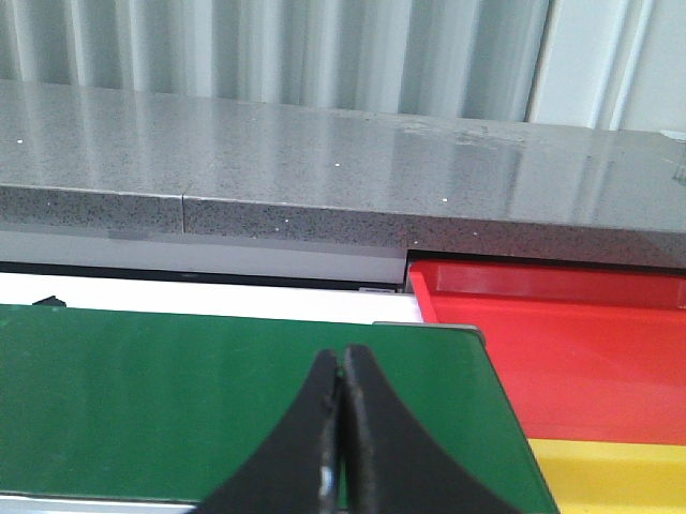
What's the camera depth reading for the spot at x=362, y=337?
34.9 cm
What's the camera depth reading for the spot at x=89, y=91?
94.6 cm
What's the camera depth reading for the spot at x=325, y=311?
51.3 cm
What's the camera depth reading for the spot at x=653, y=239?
52.4 cm
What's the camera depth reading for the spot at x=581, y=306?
55.5 cm
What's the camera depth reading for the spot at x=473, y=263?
54.4 cm
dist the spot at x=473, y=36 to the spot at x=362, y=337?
79.7 cm
